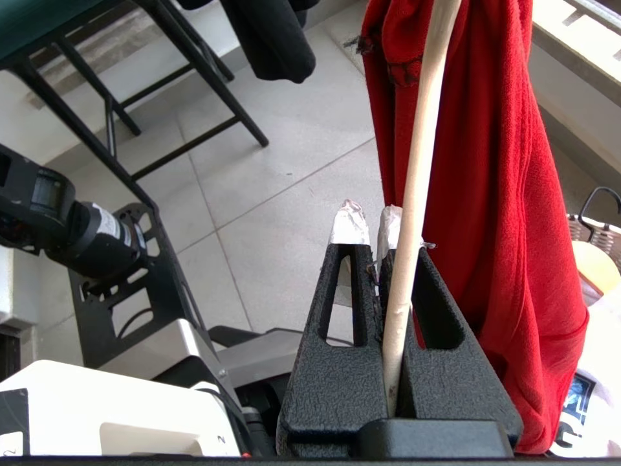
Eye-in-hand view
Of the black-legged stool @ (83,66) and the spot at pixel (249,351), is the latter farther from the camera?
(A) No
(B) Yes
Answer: A
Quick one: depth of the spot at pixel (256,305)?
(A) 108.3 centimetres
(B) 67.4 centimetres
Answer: A
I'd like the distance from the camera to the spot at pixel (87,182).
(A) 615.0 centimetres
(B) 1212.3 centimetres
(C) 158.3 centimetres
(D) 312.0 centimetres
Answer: C
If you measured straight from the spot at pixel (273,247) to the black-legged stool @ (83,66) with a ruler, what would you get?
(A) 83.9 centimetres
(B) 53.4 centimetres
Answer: A
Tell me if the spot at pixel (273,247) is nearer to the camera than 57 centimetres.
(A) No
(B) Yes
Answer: A
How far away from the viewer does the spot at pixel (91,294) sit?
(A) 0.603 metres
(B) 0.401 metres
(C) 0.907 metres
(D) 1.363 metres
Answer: A
